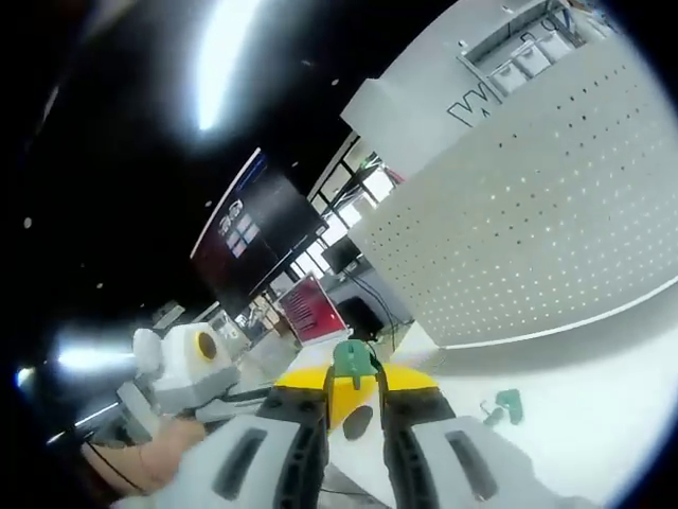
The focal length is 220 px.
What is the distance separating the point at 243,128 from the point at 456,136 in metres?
2.415

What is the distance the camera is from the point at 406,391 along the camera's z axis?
8.1 centimetres

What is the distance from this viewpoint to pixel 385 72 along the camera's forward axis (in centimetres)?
212.7

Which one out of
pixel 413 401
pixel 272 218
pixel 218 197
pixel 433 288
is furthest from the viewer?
pixel 218 197

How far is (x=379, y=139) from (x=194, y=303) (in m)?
5.960

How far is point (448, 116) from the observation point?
2.048 metres

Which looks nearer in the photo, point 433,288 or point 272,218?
point 433,288

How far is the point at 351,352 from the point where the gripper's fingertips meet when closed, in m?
0.013

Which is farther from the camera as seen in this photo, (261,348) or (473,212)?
(261,348)

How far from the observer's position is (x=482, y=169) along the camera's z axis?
0.240 meters

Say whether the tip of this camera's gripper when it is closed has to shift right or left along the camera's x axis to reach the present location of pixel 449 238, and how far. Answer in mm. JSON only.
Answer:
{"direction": "right", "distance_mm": 143}

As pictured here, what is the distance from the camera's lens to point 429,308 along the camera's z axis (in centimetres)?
45.2

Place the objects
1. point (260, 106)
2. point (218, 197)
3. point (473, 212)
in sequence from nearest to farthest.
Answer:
point (473, 212)
point (260, 106)
point (218, 197)

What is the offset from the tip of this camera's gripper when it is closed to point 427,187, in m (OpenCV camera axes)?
(0.099, -0.165, 0.181)

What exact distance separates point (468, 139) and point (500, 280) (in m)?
0.224

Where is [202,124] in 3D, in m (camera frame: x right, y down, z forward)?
(-1.211, -1.101, 1.253)

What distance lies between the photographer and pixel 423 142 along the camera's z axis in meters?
2.371

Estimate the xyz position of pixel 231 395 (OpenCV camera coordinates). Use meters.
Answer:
(-0.098, 0.108, 0.138)

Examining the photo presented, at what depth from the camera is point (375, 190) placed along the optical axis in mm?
4046

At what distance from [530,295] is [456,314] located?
0.164 m

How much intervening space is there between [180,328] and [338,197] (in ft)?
15.733

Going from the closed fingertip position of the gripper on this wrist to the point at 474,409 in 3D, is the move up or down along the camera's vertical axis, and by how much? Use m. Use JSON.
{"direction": "down", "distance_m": 0.206}

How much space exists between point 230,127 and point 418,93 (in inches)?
85.93

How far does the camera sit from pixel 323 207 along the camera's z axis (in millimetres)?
5164

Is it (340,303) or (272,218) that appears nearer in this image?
(272,218)

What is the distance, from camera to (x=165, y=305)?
12.337 feet

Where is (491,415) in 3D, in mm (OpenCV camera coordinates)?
(226, 253, 250)
